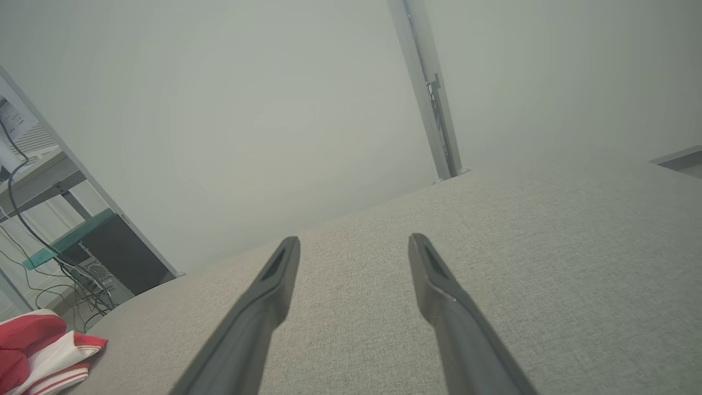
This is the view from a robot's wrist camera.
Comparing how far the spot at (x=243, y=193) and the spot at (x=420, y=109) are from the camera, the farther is the spot at (x=243, y=193).
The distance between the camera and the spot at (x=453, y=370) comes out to 66 mm.
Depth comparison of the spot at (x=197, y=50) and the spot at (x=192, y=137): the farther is the spot at (x=192, y=137).
